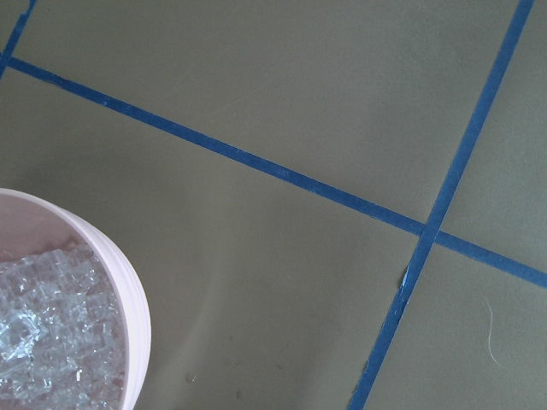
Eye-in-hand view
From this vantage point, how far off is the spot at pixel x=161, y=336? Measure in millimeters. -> 318 mm, roughly.
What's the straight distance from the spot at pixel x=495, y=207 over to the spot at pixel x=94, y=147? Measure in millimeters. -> Straight line: 326 mm.
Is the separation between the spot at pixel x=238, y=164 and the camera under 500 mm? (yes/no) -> Yes.
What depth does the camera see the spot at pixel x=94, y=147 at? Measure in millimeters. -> That's 340 mm.
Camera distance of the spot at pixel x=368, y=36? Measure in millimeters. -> I'd say 316 mm.
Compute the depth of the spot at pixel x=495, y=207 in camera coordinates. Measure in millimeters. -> Its depth is about 293 mm.
